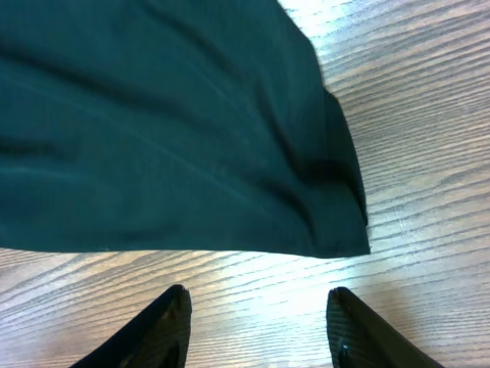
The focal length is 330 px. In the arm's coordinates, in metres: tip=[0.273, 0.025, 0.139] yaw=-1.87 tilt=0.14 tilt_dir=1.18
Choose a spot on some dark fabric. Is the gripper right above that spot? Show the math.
Dark fabric: pixel (141, 131)
Going straight down, the gripper lands at: (289, 148)
Gap right in the picture ~ -0.106 m
Gap up in the picture ~ 0.008 m
Picture right, in the arm's axes = (cos(yaw), sin(yaw)) = (cos(-1.87), sin(-1.87)) = (-0.295, -0.956)
Picture up, in the arm's axes = (-sin(yaw), cos(yaw)) = (0.956, -0.295)
Move = gap right * picture right + gap up * picture up = -0.106 * (-0.295, -0.956) + 0.008 * (0.956, -0.295) = (0.039, 0.099) m
New position = tip + move = (0.273, 0.025) + (0.039, 0.099) = (0.312, 0.124) m
Length of the move = sqrt(0.039**2 + 0.099**2) = 0.106 m
Lined up (within 0.02 m)? 0.106 >= 0.02, so no
